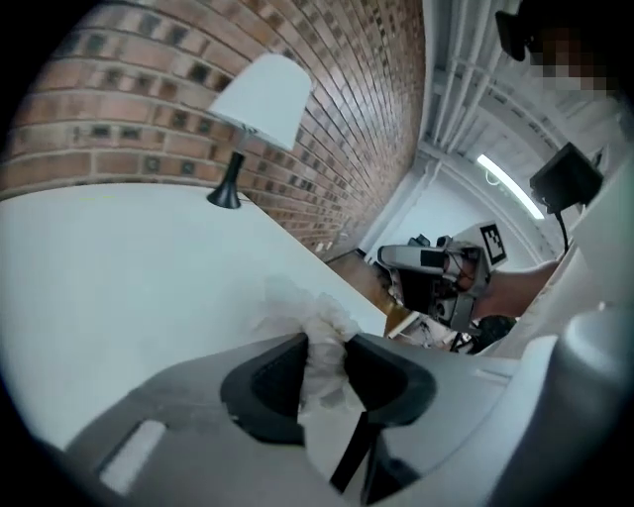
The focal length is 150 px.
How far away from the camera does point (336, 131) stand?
2.015 ft

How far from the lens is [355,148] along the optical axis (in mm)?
824

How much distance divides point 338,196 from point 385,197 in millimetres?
1682

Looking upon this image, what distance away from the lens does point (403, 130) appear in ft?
3.739

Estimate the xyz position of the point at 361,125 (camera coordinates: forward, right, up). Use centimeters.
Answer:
(70.1, 23.6, 79.5)

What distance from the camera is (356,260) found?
110.48 inches

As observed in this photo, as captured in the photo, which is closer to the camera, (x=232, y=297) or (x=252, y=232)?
(x=232, y=297)

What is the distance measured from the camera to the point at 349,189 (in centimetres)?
114.5

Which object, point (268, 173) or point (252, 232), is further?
point (268, 173)

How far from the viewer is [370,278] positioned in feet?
8.222

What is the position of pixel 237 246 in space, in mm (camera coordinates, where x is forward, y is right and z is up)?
(250, -152, 23)

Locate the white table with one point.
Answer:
(118, 277)

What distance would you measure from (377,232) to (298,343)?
3.157 metres

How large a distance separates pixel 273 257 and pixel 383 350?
24.8 cm

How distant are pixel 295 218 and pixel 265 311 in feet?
2.459

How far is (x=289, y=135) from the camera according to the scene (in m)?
0.271

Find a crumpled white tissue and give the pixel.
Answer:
[320, 341]

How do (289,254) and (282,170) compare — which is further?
(282,170)

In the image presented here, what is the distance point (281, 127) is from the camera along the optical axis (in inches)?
9.60
